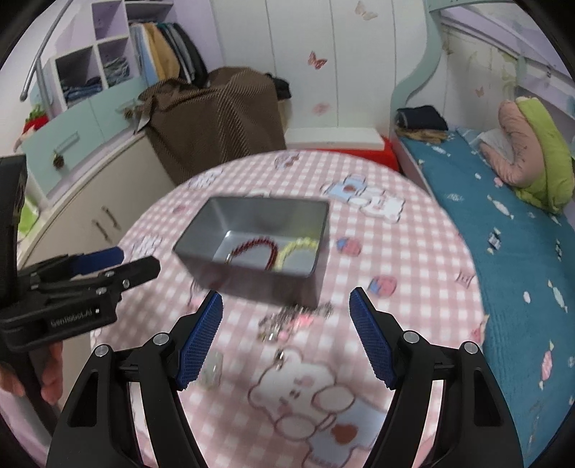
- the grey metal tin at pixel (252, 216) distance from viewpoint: 27 cm
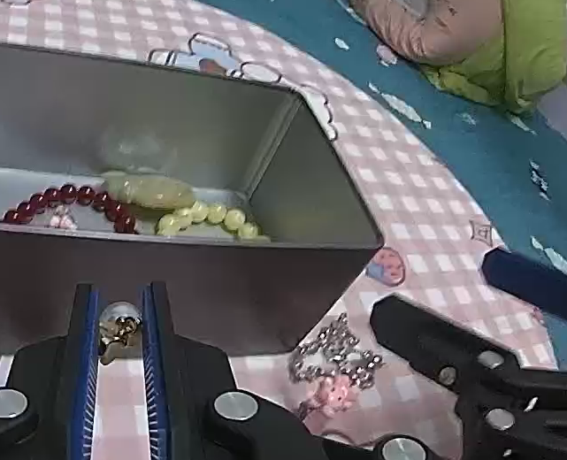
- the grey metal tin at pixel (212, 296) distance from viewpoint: 17 cm
